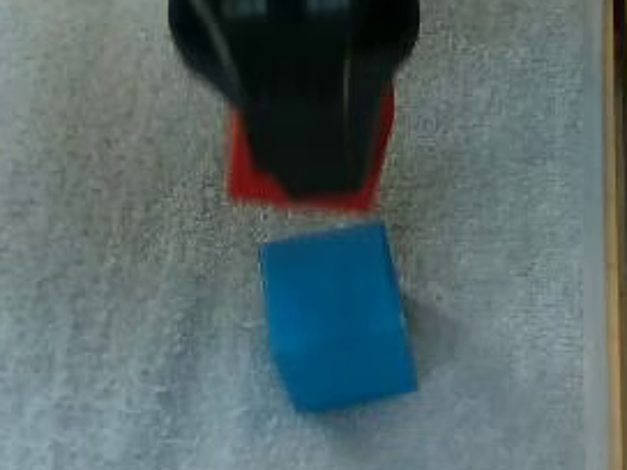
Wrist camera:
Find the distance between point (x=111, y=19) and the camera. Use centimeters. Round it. 55cm
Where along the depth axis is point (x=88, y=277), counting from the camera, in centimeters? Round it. 48cm
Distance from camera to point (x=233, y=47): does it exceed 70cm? No
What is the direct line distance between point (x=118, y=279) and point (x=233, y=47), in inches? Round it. 7in
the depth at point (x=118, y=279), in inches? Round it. 19in
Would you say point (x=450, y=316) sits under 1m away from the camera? Yes
